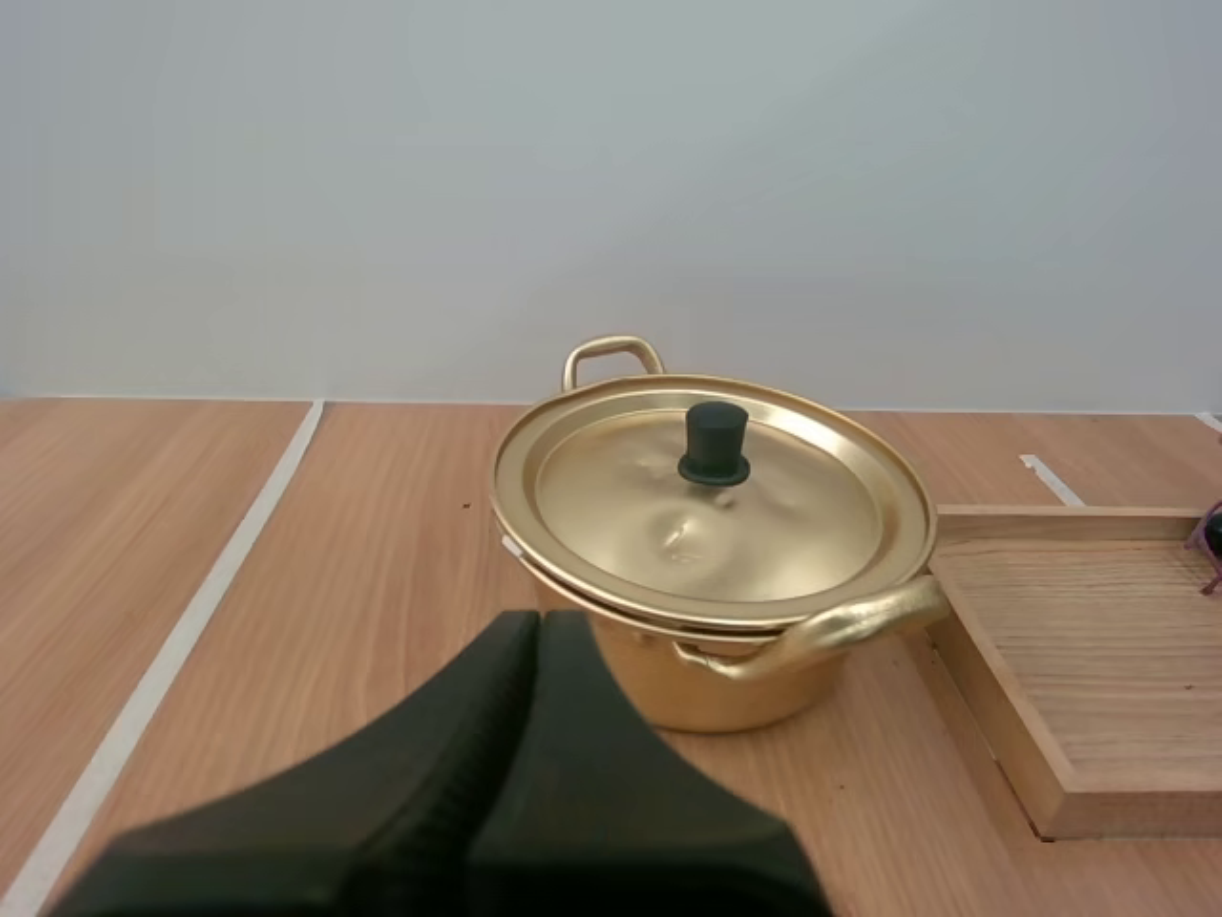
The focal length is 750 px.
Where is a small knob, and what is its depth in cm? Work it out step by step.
Location: (716, 442)
Edge pixels: (713, 402), (713, 486)
Apparent size = 486 - 402 = 84 px
Physical size ≈ 3.2 cm
Depth = focal length * physical size / apparent size = 750 * 3.2 / 84 = 28.6 cm
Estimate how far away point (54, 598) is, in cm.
32.0
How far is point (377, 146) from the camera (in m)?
0.41
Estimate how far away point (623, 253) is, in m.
0.45
